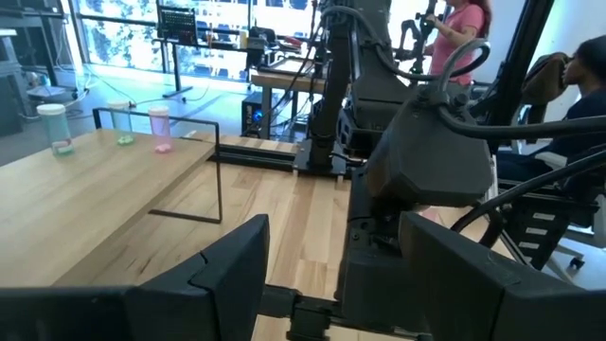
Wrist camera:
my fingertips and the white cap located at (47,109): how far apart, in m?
Roughly 0.426m.

